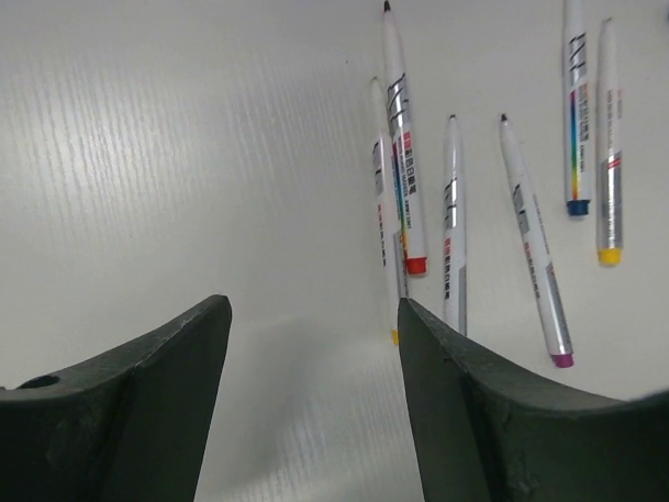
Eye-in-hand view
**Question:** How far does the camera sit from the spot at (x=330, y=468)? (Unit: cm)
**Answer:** 20 centimetres.

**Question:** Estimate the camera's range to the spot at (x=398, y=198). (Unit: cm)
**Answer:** 21 centimetres.

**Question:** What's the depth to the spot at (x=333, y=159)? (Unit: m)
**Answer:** 0.21 metres.

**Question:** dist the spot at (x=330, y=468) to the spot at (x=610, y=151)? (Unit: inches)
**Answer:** 8 inches.

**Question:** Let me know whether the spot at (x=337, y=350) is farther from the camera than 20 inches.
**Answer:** No.

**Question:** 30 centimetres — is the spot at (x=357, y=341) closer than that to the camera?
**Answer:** Yes.

